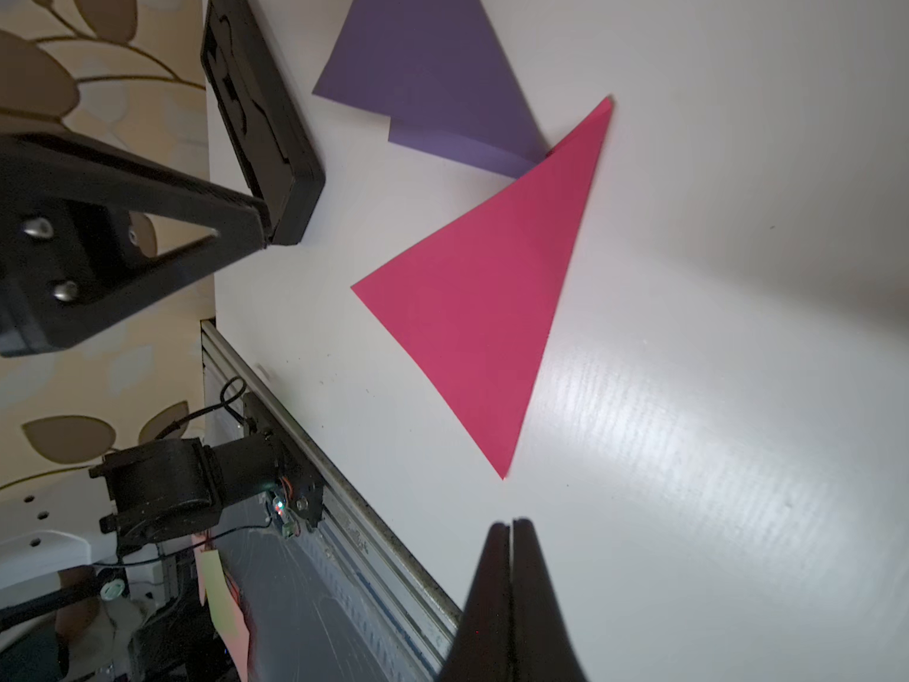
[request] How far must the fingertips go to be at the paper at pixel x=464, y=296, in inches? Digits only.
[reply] 6.1
